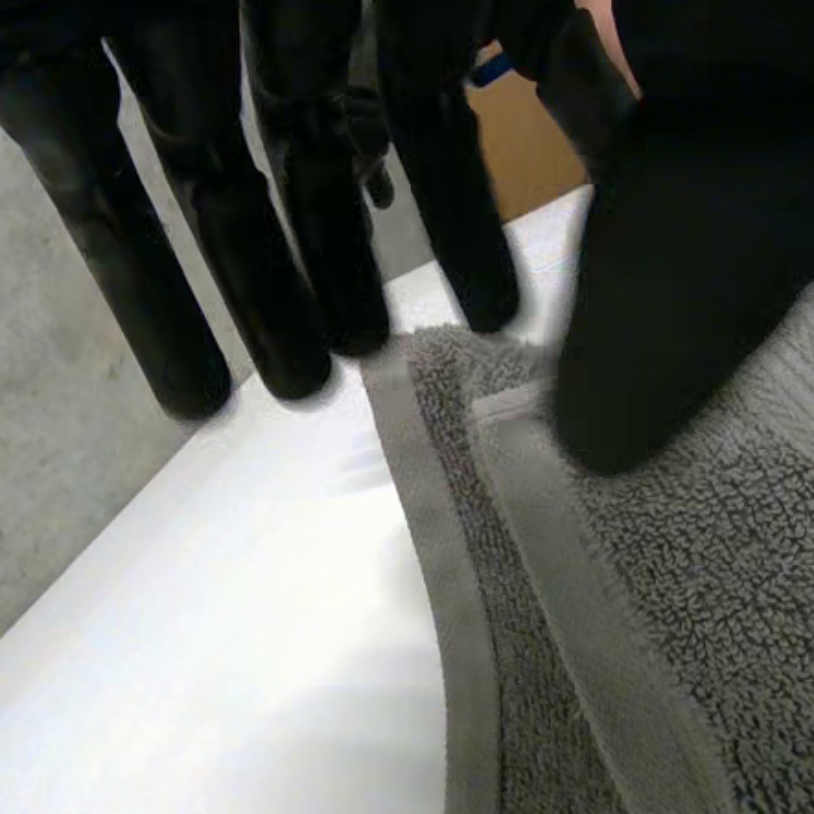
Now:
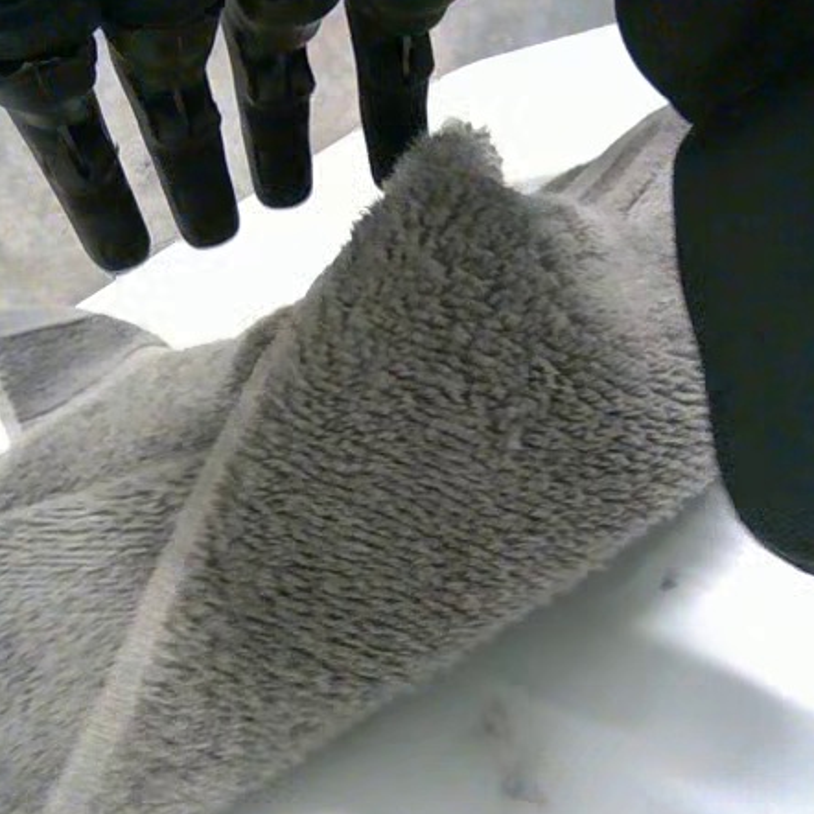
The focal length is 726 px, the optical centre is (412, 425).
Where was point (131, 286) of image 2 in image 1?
out of view
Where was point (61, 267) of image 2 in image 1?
out of view
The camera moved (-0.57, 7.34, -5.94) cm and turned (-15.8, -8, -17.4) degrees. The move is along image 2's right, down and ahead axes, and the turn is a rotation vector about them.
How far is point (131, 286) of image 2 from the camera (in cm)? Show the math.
Same point in image 1: out of view, so can't triangulate
Estimated depth ≈ 65.9 cm
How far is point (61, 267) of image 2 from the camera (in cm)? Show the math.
Same point in image 1: out of view, so can't triangulate
Estimated depth ≈ 69.3 cm
